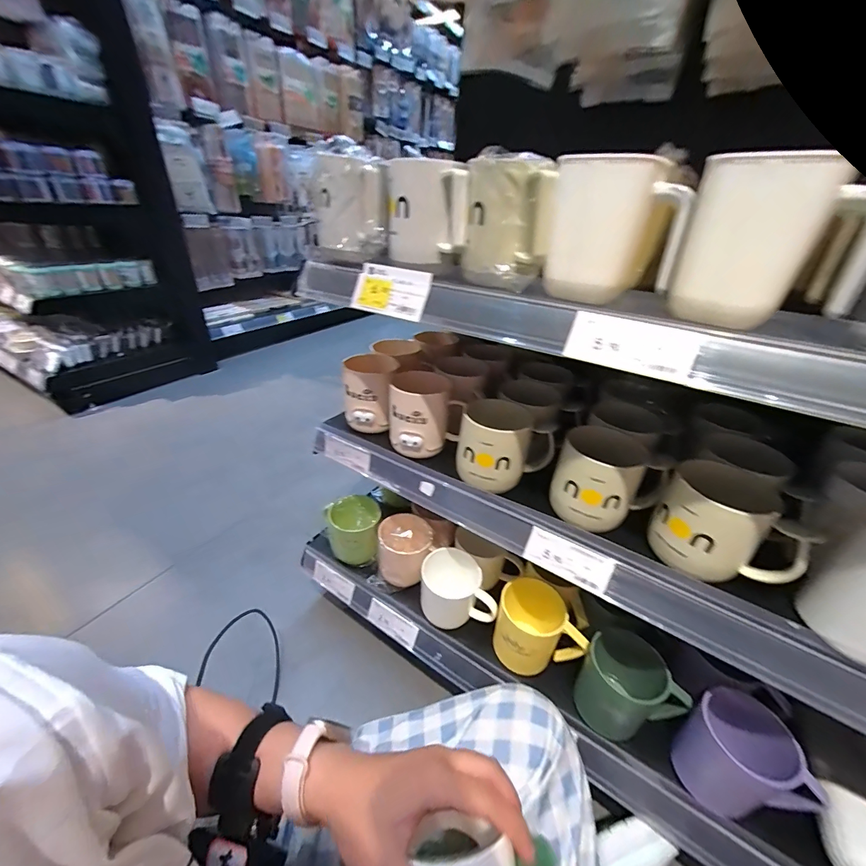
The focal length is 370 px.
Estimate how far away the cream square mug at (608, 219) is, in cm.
31.9
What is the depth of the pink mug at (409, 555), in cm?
60.6
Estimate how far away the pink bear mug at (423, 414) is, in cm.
52.1
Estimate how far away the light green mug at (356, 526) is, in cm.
63.7
